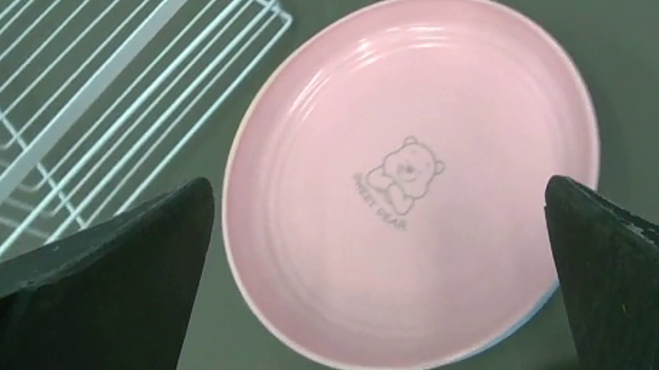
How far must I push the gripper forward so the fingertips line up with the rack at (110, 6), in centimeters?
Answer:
29.9 cm along the approach axis.
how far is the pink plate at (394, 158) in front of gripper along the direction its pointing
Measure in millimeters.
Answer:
106 mm forward.
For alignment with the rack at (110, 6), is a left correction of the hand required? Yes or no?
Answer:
Yes
